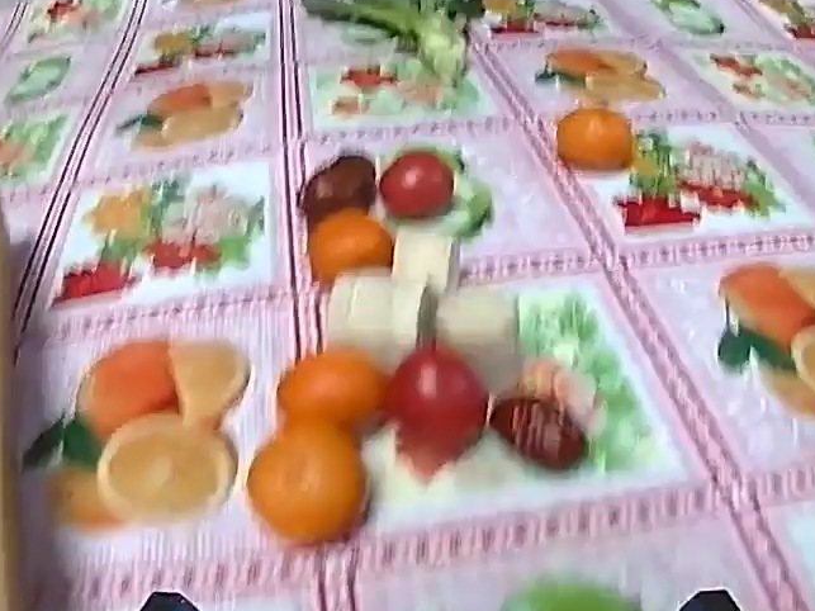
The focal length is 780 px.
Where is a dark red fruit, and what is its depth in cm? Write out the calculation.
Pixel: (538, 432)
Opposite edges: (507, 397), (576, 466)
Apparent span = √((576 - 507)² + (466 - 397)²) = 98 px
Real span ≈ 2.9 cm
Depth = focal length · real span / apparent span = 780 · 2.9 / 98 = 23.1 cm
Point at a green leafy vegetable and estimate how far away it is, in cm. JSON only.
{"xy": [408, 12], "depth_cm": 46.0}
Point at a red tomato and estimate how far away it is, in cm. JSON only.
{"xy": [436, 394], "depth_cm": 22.6}
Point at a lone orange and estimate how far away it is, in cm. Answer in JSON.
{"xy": [595, 138], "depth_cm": 34.3}
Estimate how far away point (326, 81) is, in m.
0.440
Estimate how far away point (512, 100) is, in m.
0.415
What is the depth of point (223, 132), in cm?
39.3
